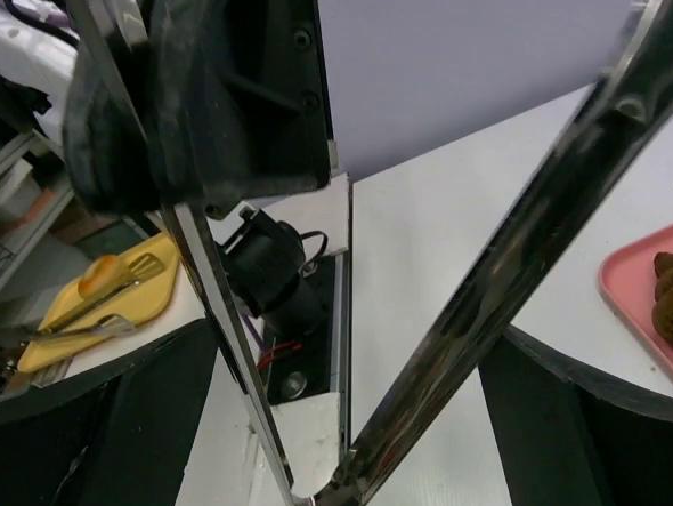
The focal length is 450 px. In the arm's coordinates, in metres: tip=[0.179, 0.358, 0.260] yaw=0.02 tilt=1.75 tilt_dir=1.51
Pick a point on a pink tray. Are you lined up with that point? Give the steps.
Pink tray: pixel (627, 271)
Where the gripper would land if lowered vertically: (344, 326)
Error right in the picture ≈ 0.154 m
Error up in the picture ≈ 0.188 m
Picture right, in the arm's axes = (cos(yaw), sin(yaw)) = (cos(0.02), sin(0.02)) = (1.000, 0.020)
Picture up, in the arm's axes = (-sin(yaw), cos(yaw)) = (-0.020, 1.000)
Move = error right × picture right + error up × picture up = 0.154 × (1.000, 0.020) + 0.188 × (-0.020, 1.000) = (0.150, 0.191) m
Goal = tip + move = (0.179, 0.358) + (0.150, 0.191) = (0.329, 0.549) m
Length of the move = √(0.150² + 0.191²) = 0.243 m
Lined up (within 0.02 m)? 0.243 ≥ 0.02, so no
